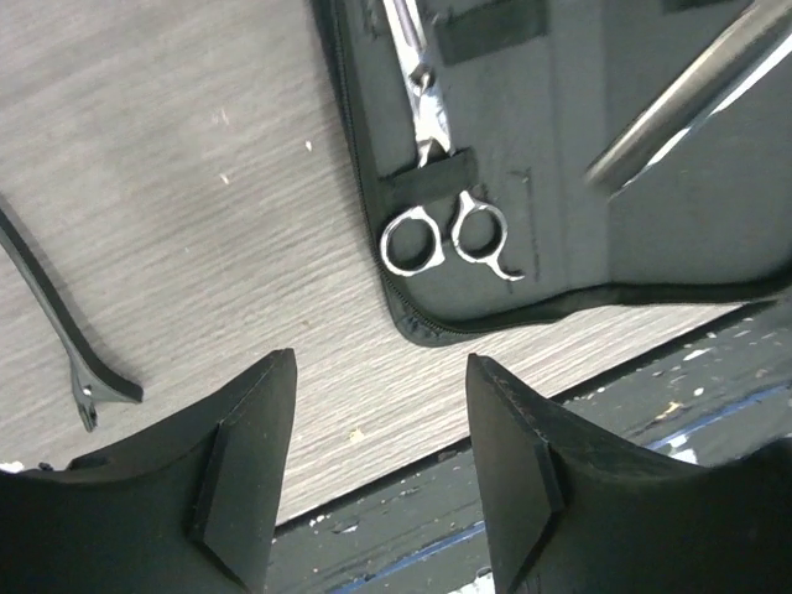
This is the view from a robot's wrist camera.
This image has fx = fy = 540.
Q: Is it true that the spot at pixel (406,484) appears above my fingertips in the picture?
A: No.
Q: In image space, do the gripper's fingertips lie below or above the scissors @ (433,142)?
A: Below.
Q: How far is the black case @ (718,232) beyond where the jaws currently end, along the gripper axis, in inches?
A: Approximately 3.3 inches.
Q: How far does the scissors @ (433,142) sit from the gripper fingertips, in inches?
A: Approximately 4.0 inches.
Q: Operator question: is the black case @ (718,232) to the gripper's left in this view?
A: No.
